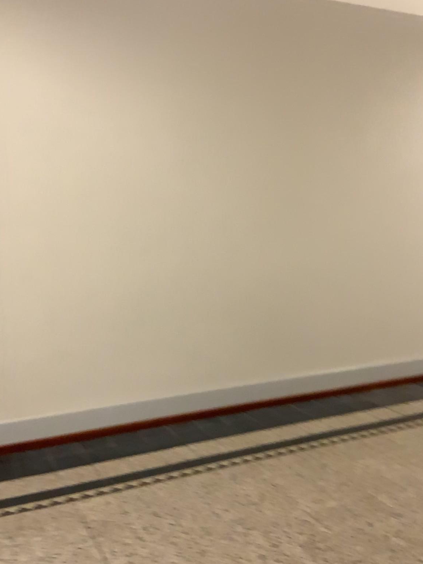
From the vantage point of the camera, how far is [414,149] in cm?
491

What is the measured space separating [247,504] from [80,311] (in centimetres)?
158

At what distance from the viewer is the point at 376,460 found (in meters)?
3.49

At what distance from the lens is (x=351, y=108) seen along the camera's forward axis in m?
4.57

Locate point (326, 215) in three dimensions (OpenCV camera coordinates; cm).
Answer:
(90, -52, 458)

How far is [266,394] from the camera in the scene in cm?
444

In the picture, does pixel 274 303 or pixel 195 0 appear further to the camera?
pixel 274 303

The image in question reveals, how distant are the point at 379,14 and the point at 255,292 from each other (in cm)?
238

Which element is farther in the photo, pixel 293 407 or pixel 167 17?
pixel 293 407

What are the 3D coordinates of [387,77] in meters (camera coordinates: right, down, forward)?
(1.41, -1.63, 4.70)

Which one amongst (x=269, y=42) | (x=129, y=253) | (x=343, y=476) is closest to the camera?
(x=343, y=476)

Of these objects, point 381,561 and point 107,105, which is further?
point 107,105

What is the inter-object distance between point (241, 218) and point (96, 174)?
111cm

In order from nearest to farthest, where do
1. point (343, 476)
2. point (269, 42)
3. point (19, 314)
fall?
point (343, 476) → point (19, 314) → point (269, 42)

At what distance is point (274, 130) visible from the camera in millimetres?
4279

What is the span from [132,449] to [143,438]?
0.59 feet

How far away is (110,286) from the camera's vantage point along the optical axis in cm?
384

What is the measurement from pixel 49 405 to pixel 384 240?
293 centimetres

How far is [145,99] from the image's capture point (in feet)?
12.5

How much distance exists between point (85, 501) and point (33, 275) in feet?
4.51

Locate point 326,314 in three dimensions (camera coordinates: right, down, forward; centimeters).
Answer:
(91, 26, 467)

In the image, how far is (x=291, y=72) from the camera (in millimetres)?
4292

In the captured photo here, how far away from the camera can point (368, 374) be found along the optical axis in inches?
192
